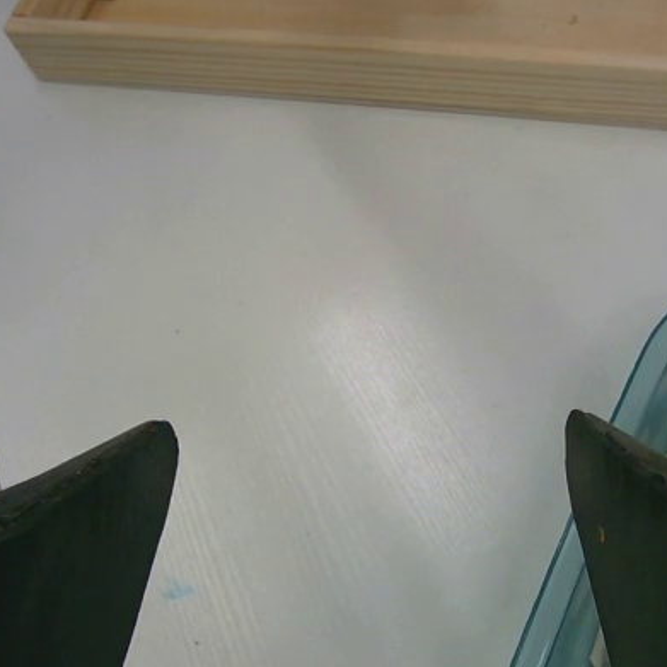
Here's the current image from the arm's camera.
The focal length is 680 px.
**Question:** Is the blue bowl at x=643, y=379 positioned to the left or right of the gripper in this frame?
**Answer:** I'd say right.

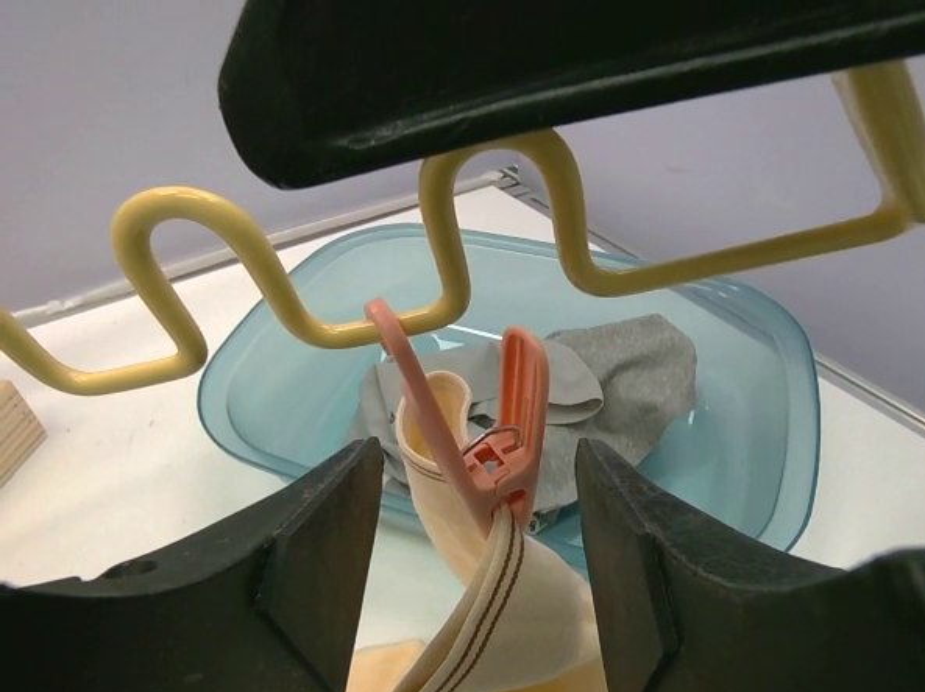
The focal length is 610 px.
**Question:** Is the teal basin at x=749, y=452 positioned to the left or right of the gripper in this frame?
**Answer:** I'd say right.

